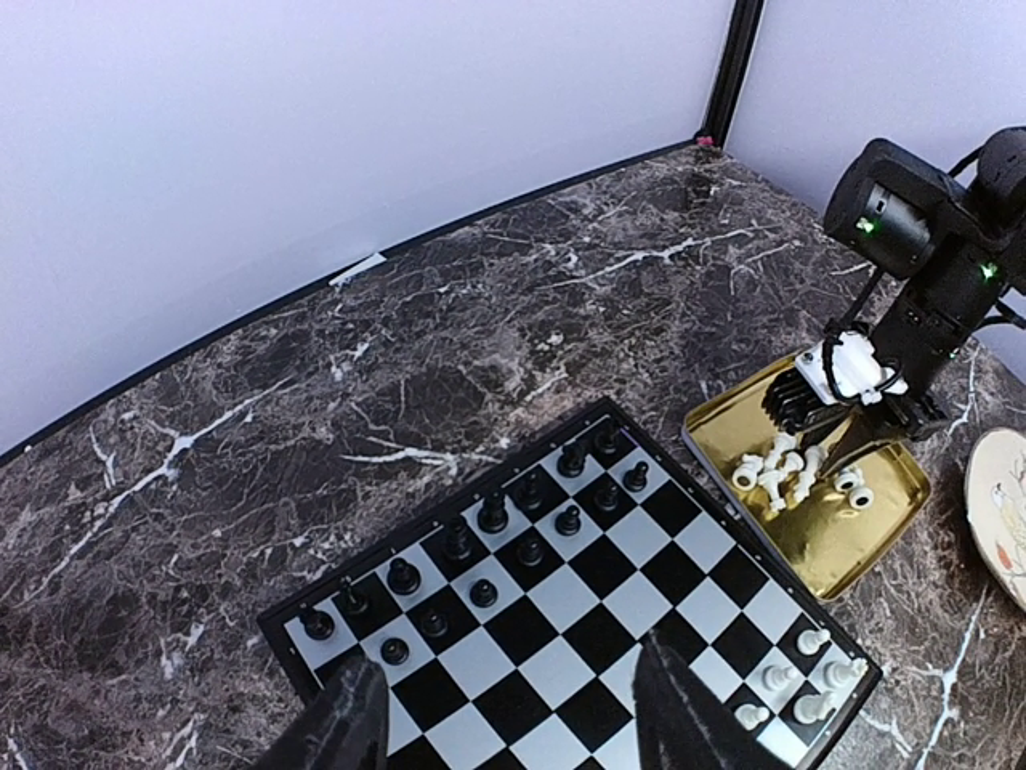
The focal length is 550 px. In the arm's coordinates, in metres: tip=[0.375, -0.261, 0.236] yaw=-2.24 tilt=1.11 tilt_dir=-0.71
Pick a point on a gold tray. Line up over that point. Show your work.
Gold tray: pixel (828, 541)
Where the gripper would land: (483, 737)
Error right in the picture: about 0.247 m
Error up in the picture: about 0.111 m
Picture right, in the arm's axes = (cos(yaw), sin(yaw)) = (cos(-2.24), sin(-2.24)) = (-0.620, -0.784)
Picture up, in the arm's axes = (-sin(yaw), cos(yaw)) = (0.784, -0.620)
Move = error right * picture right + error up * picture up = 0.247 * (-0.620, -0.784) + 0.111 * (0.784, -0.620) = (-0.066, -0.262) m
Target = tip + move = (0.375, -0.261) + (-0.066, -0.262) = (0.309, -0.523) m
Distance to move = sqrt((-0.066)^2 + (-0.262)^2) = 0.270 m
Lined up before the move (within 0.02 m)? 0.270 >= 0.02, so no
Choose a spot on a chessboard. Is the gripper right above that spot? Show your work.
Chessboard: pixel (504, 610)
Where the gripper would land: (483, 737)
Error right in the picture: about 0.011 m
Error up in the picture: about 0.073 m
Picture right, in the arm's axes = (cos(yaw), sin(yaw)) = (cos(-2.24), sin(-2.24)) = (-0.620, -0.784)
Picture up, in the arm's axes = (-sin(yaw), cos(yaw)) = (0.784, -0.620)
Move = error right * picture right + error up * picture up = 0.011 * (-0.620, -0.784) + 0.073 * (0.784, -0.620) = (0.050, -0.054) m
Target = tip + move = (0.375, -0.261) + (0.050, -0.054) = (0.425, -0.315) m
Distance to move = sqrt(0.050^2 + (-0.054)^2) = 0.074 m
Lined up (within 0.02 m)? 0.074 >= 0.02, so no
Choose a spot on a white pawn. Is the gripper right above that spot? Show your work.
White pawn: pixel (757, 713)
Where the gripper would land: (483, 737)
Error right in the picture: about 0.155 m
Error up in the picture: about -0.001 m
Picture right, in the arm's axes = (cos(yaw), sin(yaw)) = (cos(-2.24), sin(-2.24)) = (-0.620, -0.784)
Picture up, in the arm's axes = (-sin(yaw), cos(yaw)) = (0.784, -0.620)
Move = error right * picture right + error up * picture up = 0.155 * (-0.620, -0.784) + (-0.001) * (0.784, -0.620) = (-0.097, -0.121) m
Target = tip + move = (0.375, -0.261) + (-0.097, -0.121) = (0.278, -0.382) m
Distance to move = sqrt((-0.097)^2 + (-0.121)^2) = 0.155 m
Lined up (within 0.02 m)? 0.155 >= 0.02, so no
